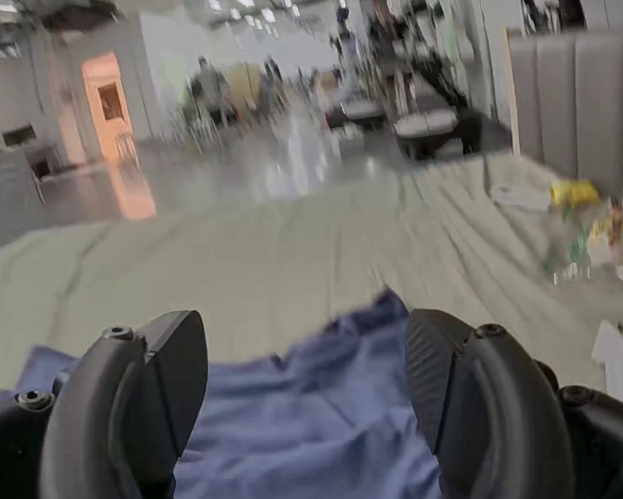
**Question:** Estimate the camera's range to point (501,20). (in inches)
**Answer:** Looks like 82.9 in.

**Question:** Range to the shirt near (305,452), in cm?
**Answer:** 32.7 cm from the camera.

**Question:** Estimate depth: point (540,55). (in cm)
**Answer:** 63.6 cm, roughly.

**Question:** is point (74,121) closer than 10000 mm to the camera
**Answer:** Yes.

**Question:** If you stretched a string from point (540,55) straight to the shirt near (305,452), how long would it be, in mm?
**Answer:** Around 929 mm.

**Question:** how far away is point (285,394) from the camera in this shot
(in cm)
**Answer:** Point (285,394) sits about 40.4 cm away.

